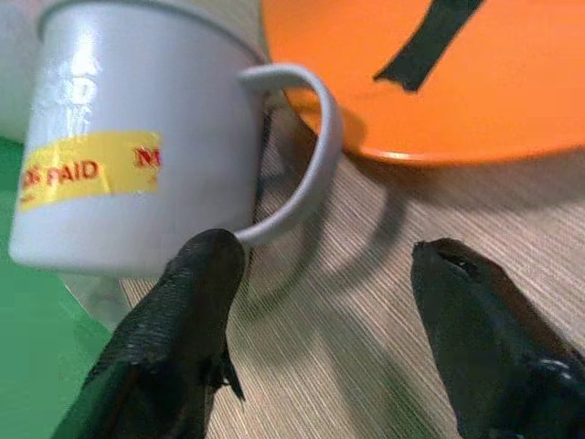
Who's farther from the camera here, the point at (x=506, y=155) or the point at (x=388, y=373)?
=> the point at (x=388, y=373)
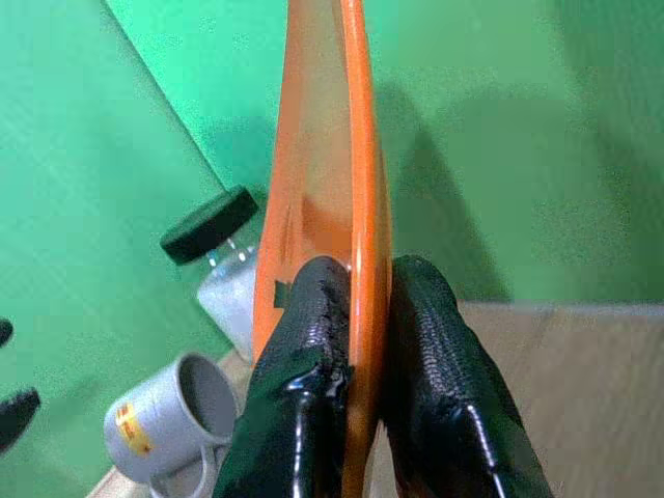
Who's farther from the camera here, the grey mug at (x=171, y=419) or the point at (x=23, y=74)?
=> the point at (x=23, y=74)
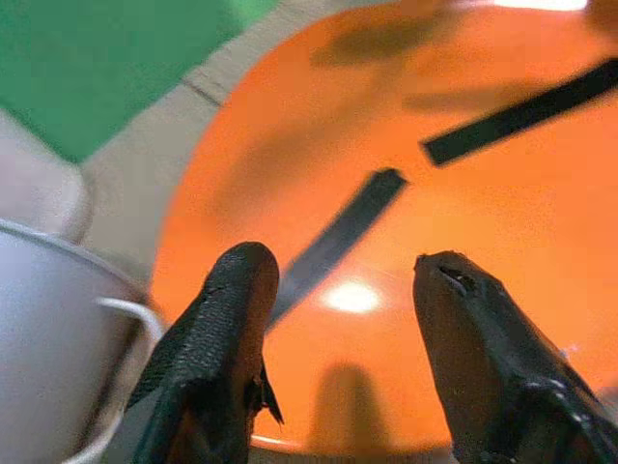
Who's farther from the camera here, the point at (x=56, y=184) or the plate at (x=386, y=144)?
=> the point at (x=56, y=184)
